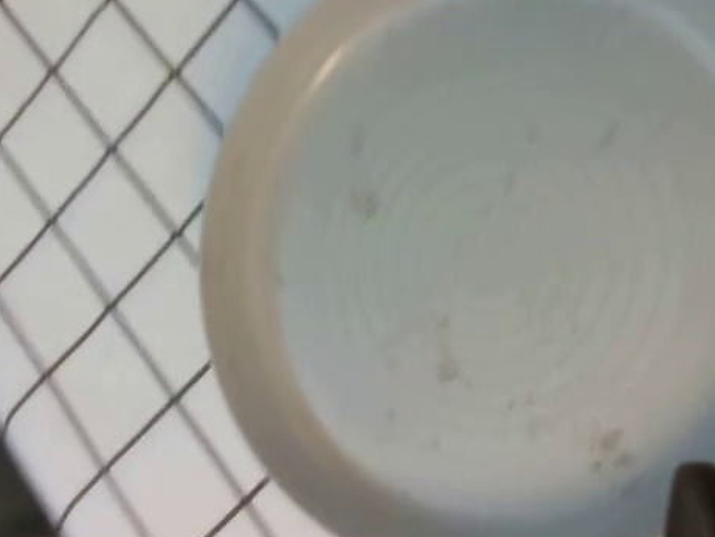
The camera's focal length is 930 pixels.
Find the real distance, not the image one, between the plate at (518, 227) and point (123, 252). Answer: 17.5cm
Report the point-to-point distance between point (143, 154) and point (577, 502). Answer: 22.3cm
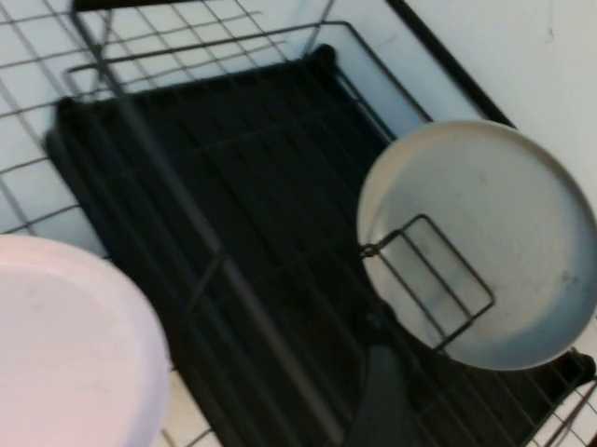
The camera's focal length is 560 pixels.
Find the real distance, not the image one, between point (516, 327) and point (197, 345). Answer: 24.8cm
Report the point-to-point distance between point (326, 139) and point (47, 75). Answer: 26.3cm
